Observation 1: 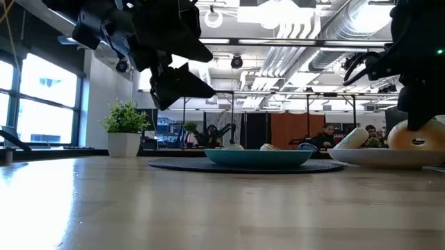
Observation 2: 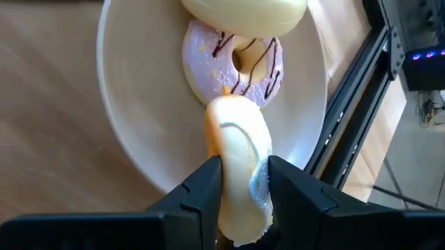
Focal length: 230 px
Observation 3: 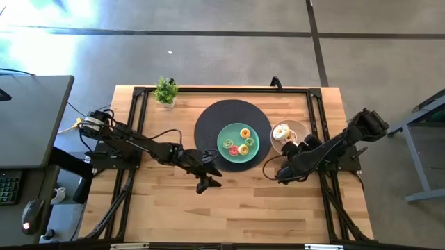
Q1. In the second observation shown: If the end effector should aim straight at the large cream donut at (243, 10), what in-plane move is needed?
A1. left by 0.002 m / up by 0.071 m

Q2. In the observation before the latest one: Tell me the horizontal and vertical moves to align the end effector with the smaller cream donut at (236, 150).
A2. left by 0.006 m / up by 0.009 m

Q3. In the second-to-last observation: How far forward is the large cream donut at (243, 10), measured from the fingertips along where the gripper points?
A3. about 0.041 m

